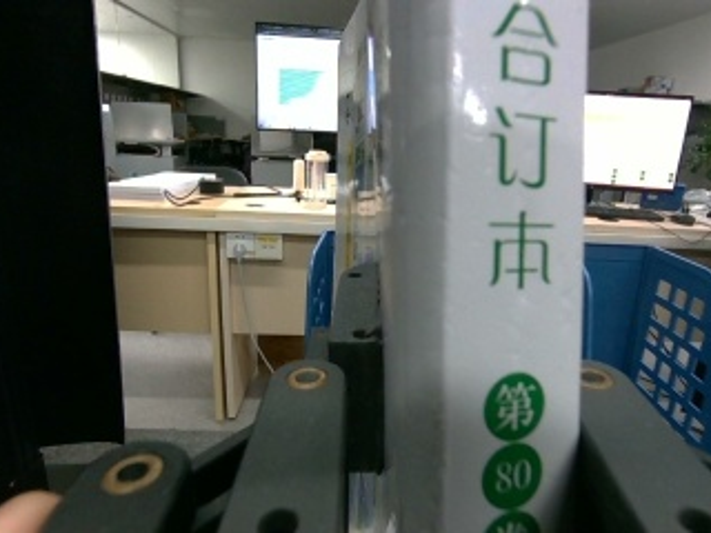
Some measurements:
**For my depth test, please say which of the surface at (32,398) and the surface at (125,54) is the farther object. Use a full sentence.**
Checking the surface at (32,398) against the surface at (125,54), the farther from the camera turns out to be the surface at (125,54).

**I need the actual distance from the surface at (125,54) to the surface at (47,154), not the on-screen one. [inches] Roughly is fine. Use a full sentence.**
A straight line from the surface at (125,54) to the surface at (47,154) would be 184in long.

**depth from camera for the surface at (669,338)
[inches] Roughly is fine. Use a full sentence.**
The scene depth at the surface at (669,338) is 13in.

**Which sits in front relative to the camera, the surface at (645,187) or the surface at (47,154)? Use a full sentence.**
Depth-wise, of the surface at (645,187) and the surface at (47,154), the nearer is the surface at (47,154).

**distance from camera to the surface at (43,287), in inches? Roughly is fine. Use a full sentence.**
The surface at (43,287) sits 46in from the camera.

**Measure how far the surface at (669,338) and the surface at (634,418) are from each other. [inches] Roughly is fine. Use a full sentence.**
A string stretched from the surface at (669,338) to the surface at (634,418) would measure 12in.

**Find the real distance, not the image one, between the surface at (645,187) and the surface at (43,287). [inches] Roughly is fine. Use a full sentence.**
The surface at (645,187) and the surface at (43,287) sit about 78in from each other.

